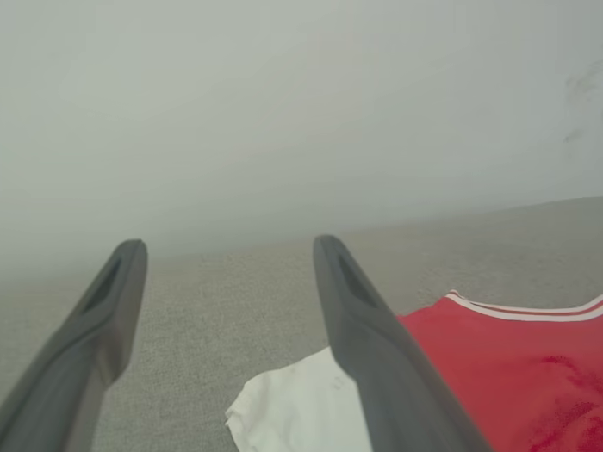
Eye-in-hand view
[INFO] depth to point 183,10: 18 inches
[INFO] point 275,101 camera distance: 21 inches
[INFO] point 183,10 ↔ point 252,52 distance: 4 inches
[INFO] shallower of point 531,170 and point 252,52: point 252,52
[INFO] point 271,438 z distance from camera: 10 inches
[INFO] distant one of point 265,239, point 589,252: point 265,239
